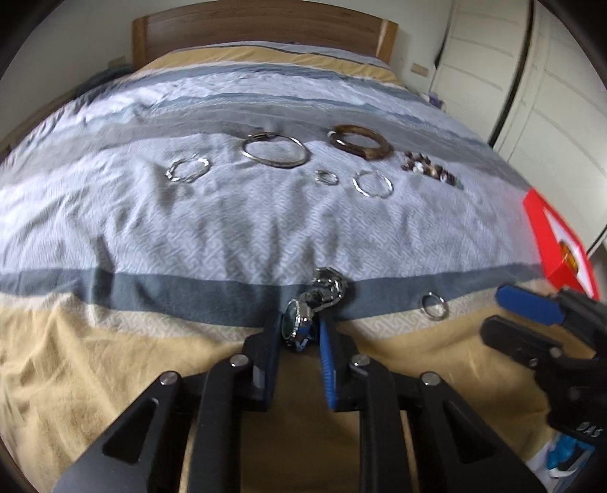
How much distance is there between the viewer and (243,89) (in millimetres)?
412

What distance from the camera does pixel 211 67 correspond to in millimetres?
675

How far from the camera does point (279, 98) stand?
14.32 inches

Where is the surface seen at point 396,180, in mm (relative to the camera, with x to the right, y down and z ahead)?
(97, -75, 212)

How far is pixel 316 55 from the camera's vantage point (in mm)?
909

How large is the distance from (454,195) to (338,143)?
144 millimetres

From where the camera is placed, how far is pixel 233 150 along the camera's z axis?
0.674ft

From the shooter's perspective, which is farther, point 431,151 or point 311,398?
point 431,151

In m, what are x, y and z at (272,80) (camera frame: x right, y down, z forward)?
(-0.077, -0.481, 0.506)

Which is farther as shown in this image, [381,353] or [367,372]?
[381,353]

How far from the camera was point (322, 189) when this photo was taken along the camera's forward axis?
0.184 metres

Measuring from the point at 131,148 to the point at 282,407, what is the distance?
28.7 centimetres

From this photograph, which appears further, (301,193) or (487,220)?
(487,220)

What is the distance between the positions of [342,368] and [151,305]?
0.311ft

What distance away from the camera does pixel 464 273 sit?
5.82 inches

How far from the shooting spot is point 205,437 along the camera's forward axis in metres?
0.043

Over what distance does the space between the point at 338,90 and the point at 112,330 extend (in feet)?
2.190

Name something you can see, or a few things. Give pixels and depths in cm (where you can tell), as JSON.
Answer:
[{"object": "brown bangle", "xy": [360, 141]}, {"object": "large silver bangle", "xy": [275, 150]}, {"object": "beaded bracelet", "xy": [429, 169]}, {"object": "orange ring", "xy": [568, 253]}, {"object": "silver wristwatch", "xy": [304, 319], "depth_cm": 10.4}, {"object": "small ring", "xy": [327, 177]}]
